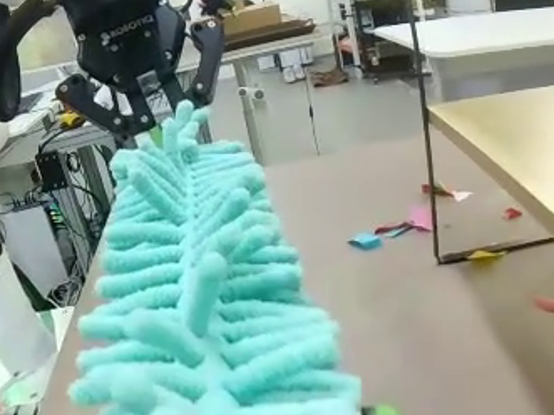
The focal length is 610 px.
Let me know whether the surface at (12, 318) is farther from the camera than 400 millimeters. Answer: yes
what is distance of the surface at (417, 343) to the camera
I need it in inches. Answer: 19.3 inches.
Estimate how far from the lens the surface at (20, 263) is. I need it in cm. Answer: The surface at (20, 263) sits about 232.0 centimeters away.
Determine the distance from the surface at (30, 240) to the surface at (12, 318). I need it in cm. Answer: Straight line: 166.5 centimeters.
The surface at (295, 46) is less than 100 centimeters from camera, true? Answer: no
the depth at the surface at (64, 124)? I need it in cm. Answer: Estimated at 221.1 centimeters.
